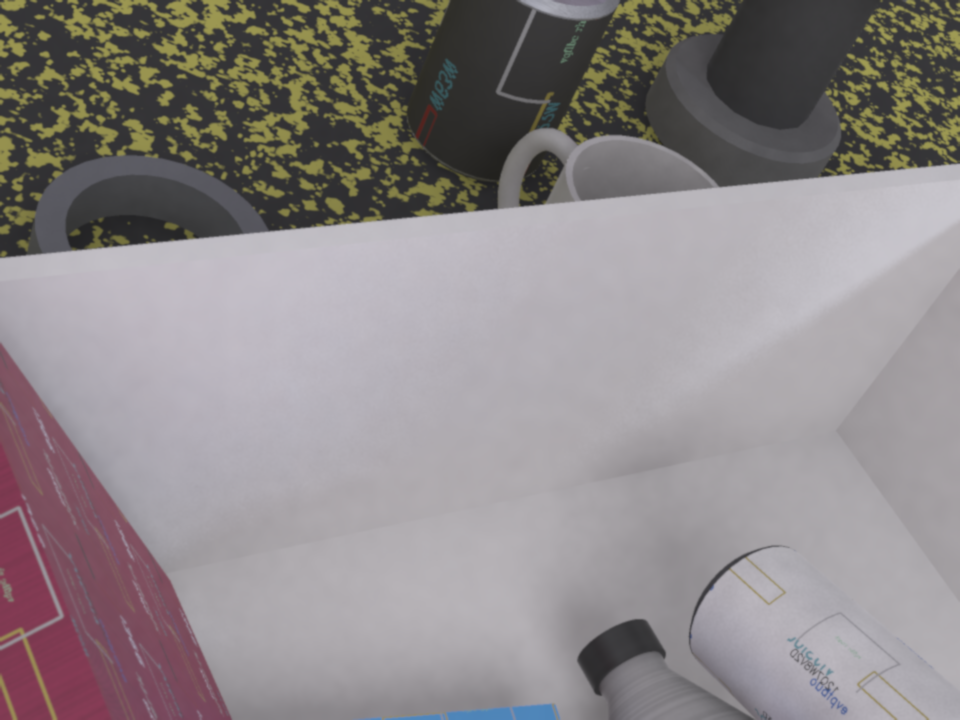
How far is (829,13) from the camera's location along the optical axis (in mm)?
836

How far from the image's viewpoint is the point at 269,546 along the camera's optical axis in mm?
626

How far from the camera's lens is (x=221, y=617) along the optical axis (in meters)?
0.60

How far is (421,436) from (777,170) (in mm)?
346

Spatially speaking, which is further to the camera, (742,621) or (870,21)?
(870,21)

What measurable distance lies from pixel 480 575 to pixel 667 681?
99 millimetres

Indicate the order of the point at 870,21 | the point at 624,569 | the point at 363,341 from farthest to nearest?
the point at 870,21
the point at 624,569
the point at 363,341

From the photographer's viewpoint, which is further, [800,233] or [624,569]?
[624,569]

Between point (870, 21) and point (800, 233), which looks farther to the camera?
point (870, 21)

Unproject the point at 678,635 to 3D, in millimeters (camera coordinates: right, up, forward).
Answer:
(80, -111, 670)

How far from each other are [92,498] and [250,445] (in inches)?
4.82

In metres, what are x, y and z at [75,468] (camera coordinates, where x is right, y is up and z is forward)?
(-0.107, -0.029, 0.443)

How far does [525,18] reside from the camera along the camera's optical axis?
0.76 m

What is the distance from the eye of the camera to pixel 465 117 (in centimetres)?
80.0

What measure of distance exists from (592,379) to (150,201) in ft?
0.72

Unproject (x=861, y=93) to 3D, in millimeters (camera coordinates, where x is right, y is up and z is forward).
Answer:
(233, 163, 1016)

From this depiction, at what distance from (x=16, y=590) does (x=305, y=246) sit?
19.7 cm

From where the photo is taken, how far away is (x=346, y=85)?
84.4 centimetres

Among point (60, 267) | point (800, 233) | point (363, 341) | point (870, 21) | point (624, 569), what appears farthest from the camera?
point (870, 21)

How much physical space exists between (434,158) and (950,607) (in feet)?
1.06

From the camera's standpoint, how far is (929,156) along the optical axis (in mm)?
994

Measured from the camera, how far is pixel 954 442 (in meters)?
0.73

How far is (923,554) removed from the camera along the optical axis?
2.467 ft
